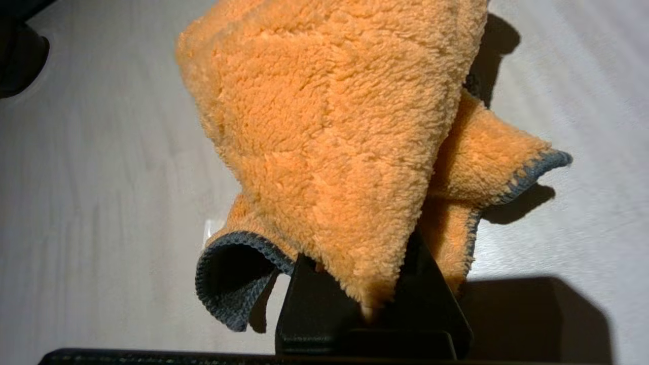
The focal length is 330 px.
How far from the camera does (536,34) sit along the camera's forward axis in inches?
6.01

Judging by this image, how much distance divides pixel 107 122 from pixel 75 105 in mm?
51

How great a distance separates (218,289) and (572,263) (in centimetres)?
13.4

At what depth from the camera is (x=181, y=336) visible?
17.0cm

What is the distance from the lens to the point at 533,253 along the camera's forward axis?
12.8cm

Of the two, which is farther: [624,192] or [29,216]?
[29,216]

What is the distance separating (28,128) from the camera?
0.285 meters

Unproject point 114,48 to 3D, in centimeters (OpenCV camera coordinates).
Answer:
(-17.8, -11.6, 27.4)

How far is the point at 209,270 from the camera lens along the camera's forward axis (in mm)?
119

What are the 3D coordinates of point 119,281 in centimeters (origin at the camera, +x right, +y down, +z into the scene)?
(-12.4, 5.6, 19.5)

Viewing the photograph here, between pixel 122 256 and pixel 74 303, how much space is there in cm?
4.3

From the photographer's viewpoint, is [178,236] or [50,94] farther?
[50,94]

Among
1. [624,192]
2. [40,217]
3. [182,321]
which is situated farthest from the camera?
[40,217]

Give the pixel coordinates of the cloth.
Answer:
[329,142]

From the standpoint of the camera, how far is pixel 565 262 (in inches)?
4.88

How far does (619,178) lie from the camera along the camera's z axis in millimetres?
126

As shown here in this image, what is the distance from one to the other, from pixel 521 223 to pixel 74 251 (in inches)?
10.28

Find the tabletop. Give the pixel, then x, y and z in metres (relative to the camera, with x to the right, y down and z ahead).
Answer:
[101, 177], at (-0.157, -0.007, 0.229)

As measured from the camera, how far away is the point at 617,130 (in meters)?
0.130
